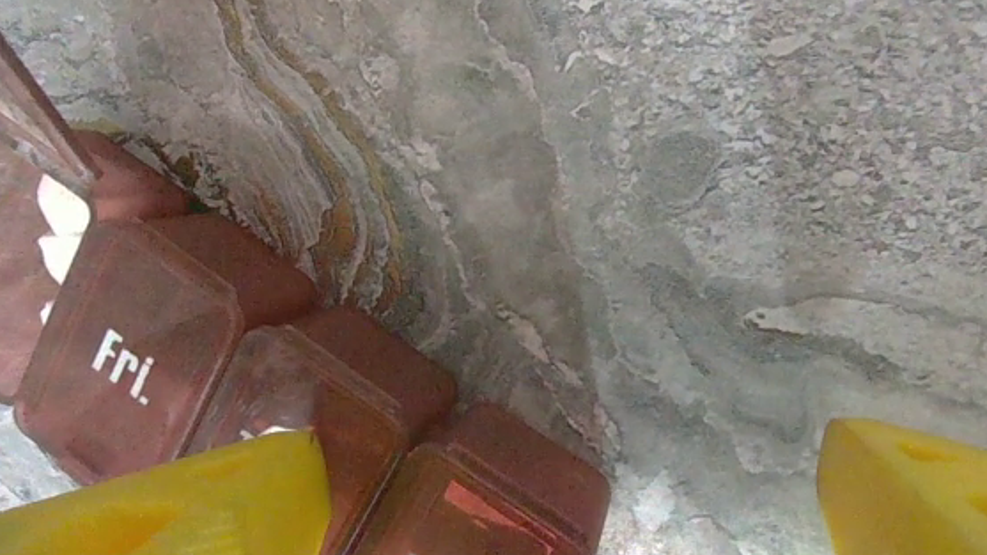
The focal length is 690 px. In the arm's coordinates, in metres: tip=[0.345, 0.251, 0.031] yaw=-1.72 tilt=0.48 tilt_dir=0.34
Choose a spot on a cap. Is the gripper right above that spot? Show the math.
Cap: pixel (484, 527)
Going straight down, the gripper lands at: (573, 455)
Gap right in the picture ~ -0.009 m
Gap up in the picture ~ -0.005 m
Picture right, in the arm's axes = (cos(yaw), sin(yaw)) = (cos(-1.72), sin(-1.72)) = (-0.149, -0.989)
Picture up, in the arm's axes = (-sin(yaw), cos(yaw)) = (0.989, -0.149)
Move = gap right * picture right + gap up * picture up = -0.009 * (-0.149, -0.989) + (-0.005) * (0.989, -0.149) = (-0.004, 0.010) m
New position = tip + move = (0.345, 0.251) + (-0.004, 0.010) = (0.341, 0.261) m
Distance to move = sqrt((-0.004)**2 + 0.010**2) = 0.011 m
Lined up (within 0.02 m)? 0.011 < 0.02, so yes
